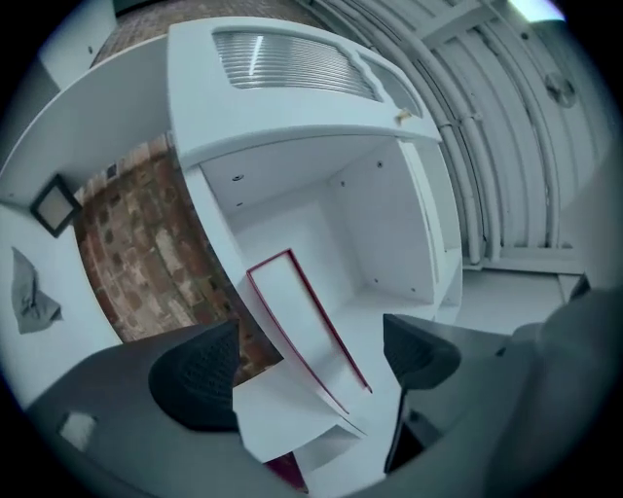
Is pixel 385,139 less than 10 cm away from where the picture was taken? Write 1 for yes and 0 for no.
0
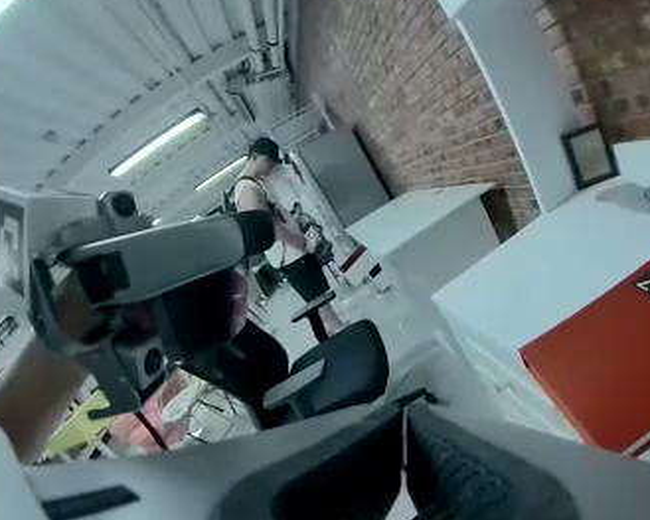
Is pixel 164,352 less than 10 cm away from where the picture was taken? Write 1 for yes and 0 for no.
0
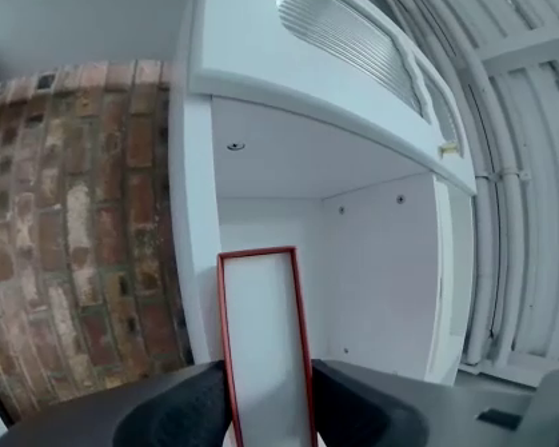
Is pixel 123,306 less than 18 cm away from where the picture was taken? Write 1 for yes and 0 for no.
0
